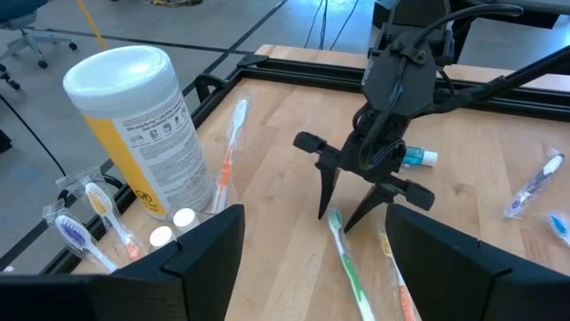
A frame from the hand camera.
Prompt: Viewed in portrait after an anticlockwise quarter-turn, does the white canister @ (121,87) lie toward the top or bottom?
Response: bottom

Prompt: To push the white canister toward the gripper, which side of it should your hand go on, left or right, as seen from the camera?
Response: left

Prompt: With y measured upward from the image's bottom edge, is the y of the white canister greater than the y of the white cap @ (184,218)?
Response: yes

